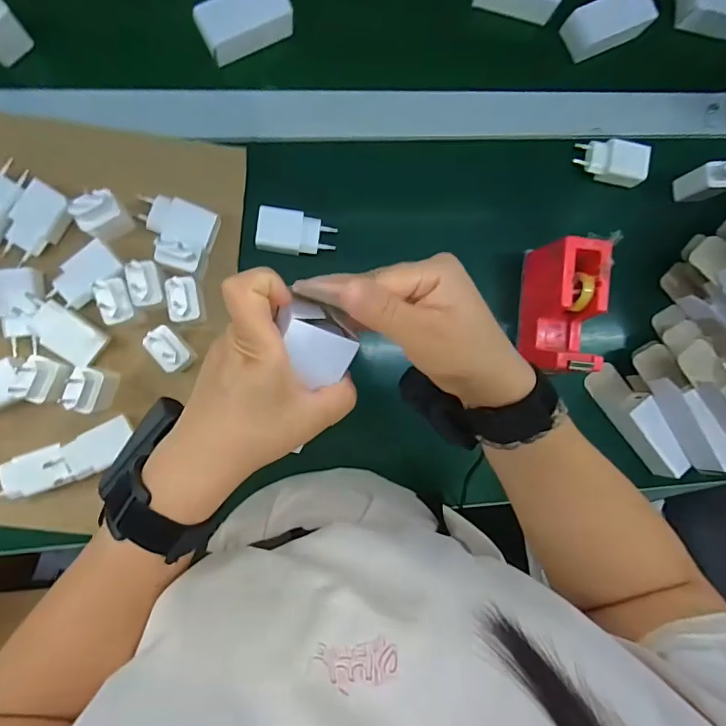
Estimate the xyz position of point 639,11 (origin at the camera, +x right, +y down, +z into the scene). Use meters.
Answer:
(0.304, -0.388, 0.527)

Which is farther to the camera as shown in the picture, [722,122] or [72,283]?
[722,122]

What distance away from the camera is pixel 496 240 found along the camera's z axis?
0.572 m

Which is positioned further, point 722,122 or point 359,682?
point 722,122

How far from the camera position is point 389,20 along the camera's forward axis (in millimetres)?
552

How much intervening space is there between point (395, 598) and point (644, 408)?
16.01 inches

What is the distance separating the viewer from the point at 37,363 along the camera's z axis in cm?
38.1

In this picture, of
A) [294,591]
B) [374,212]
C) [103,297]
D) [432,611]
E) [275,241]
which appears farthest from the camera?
[374,212]

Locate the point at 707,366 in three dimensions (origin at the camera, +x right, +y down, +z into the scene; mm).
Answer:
(338, 3, 468)

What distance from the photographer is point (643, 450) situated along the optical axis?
0.518m

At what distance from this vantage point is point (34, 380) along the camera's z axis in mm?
378

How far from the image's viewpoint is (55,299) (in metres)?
0.419

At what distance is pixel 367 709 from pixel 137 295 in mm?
355

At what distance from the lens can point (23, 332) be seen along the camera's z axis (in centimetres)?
41.0

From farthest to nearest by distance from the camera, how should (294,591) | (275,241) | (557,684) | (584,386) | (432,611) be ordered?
(584,386) > (275,241) > (294,591) > (432,611) > (557,684)

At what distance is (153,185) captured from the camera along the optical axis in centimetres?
52.2

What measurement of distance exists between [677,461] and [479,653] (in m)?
0.434

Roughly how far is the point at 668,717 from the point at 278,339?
22.1 cm

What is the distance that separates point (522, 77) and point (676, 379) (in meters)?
0.389

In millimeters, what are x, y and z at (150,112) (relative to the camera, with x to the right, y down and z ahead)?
(-239, -280, 502)

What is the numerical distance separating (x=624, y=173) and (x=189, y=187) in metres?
0.494

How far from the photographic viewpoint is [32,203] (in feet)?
1.360

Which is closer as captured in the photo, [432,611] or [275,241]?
[432,611]
